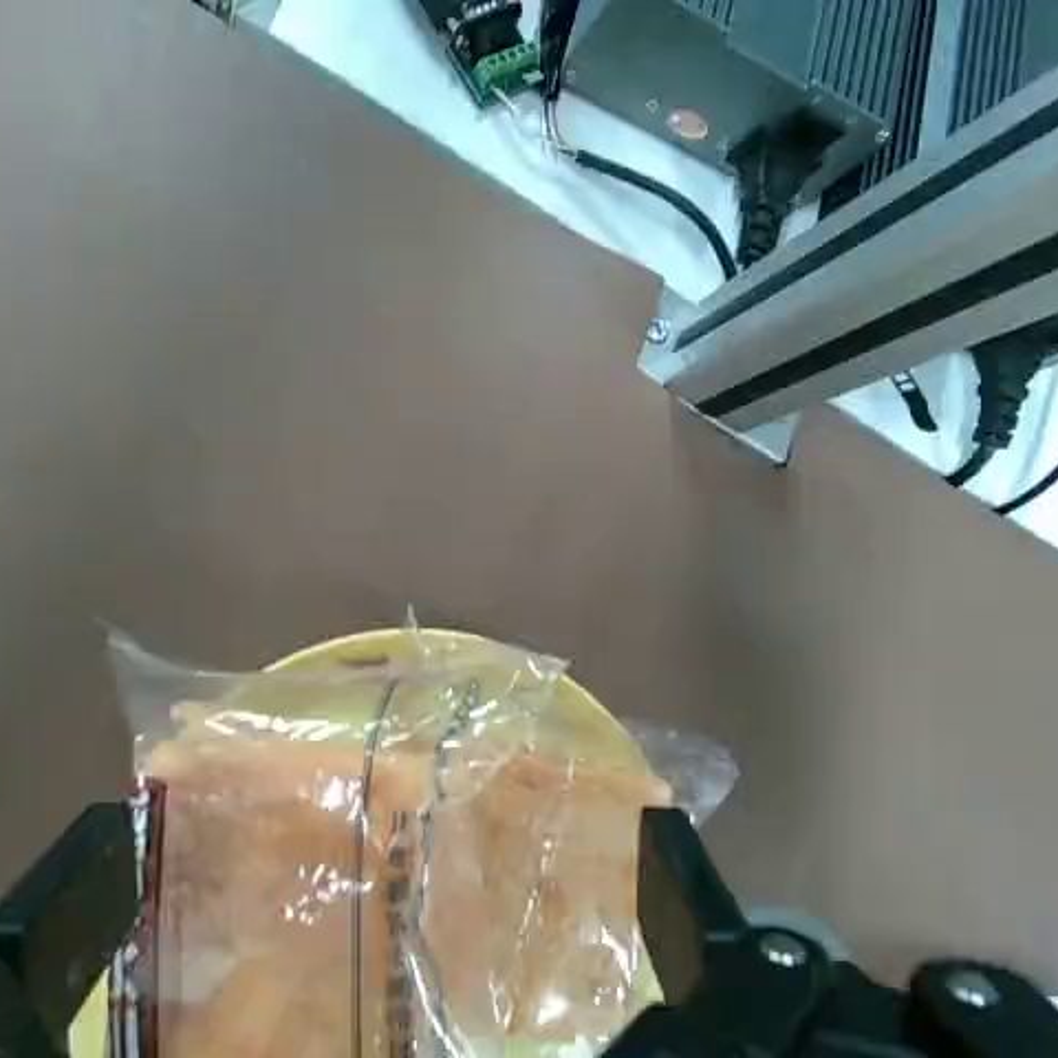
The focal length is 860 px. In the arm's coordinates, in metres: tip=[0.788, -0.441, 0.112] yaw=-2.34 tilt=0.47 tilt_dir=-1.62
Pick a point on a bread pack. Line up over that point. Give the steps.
Bread pack: pixel (389, 827)
Spot straight below the gripper: (358, 802)
Gap right in the picture ≈ 0.007 m
Gap up in the picture ≈ -0.006 m
Picture right, in the arm's axes = (cos(yaw), sin(yaw)) = (cos(-2.34), sin(-2.34)) = (-0.696, -0.718)
Picture up, in the arm's axes = (-sin(yaw), cos(yaw)) = (0.718, -0.696)
Move = gap right × picture right + gap up × picture up = 0.007 × (-0.696, -0.718) + (-0.006) × (0.718, -0.696) = (-0.009, -0.001) m
New position = tip + move = (0.788, -0.441) + (-0.009, -0.001) = (0.779, -0.442) m
Length of the move = √((-0.009)² + (-0.001)²) = 0.009 m
Lined up before the move (within 0.02 m)? 0.009 < 0.02, so yes
